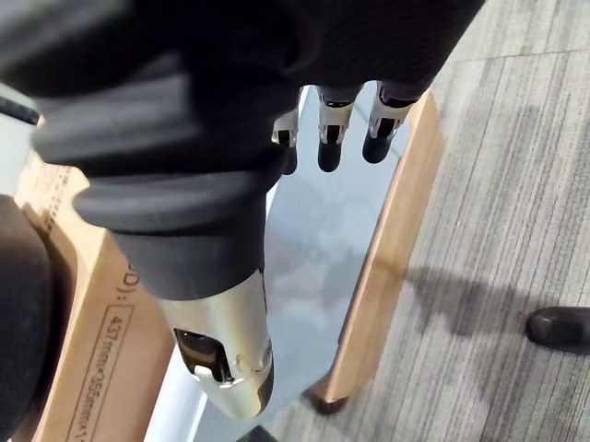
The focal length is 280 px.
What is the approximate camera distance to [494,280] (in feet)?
1.694

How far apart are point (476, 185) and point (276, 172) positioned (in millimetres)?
632

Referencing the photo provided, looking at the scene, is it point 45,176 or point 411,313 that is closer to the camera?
point 45,176

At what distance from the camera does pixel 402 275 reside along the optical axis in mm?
607

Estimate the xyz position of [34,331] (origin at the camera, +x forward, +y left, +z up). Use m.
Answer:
(0.165, 0.152, -0.060)

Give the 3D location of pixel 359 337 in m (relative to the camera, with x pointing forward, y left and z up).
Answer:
(0.534, -0.137, -0.203)

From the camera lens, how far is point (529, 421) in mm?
451

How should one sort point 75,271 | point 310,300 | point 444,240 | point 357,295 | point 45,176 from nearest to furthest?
point 75,271, point 45,176, point 310,300, point 357,295, point 444,240

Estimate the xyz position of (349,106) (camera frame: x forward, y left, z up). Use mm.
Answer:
(134, -29, 60)

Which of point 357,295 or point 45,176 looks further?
point 357,295

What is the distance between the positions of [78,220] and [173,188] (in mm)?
200

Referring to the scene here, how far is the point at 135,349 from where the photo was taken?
0.656ft

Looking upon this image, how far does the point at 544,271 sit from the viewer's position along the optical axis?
478mm

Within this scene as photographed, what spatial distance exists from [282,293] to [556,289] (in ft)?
1.582

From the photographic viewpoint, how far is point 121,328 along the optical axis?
0.628 ft

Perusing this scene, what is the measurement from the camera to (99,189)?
5.5cm

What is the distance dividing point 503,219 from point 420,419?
1.363 ft

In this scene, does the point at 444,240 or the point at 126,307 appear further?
the point at 444,240

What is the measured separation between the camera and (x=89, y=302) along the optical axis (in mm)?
177

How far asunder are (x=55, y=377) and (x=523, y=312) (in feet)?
2.091

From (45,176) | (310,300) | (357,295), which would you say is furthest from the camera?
(357,295)

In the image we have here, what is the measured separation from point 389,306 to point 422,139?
0.338m

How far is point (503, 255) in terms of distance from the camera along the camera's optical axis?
51.5 cm
